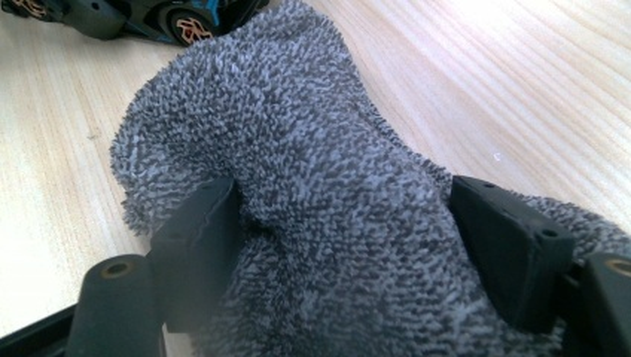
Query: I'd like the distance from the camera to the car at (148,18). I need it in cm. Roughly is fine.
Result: Approximately 15 cm.
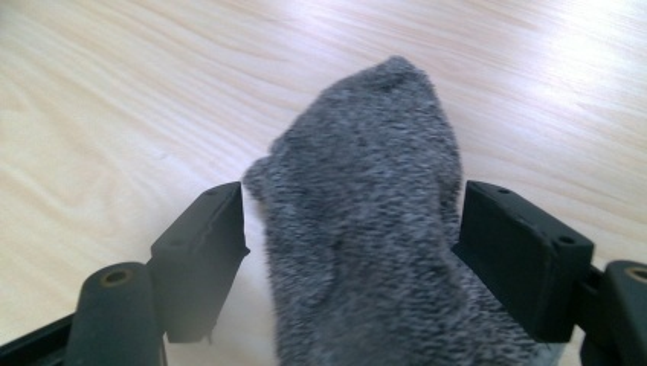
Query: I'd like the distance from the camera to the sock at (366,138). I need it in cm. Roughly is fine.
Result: Approximately 17 cm.
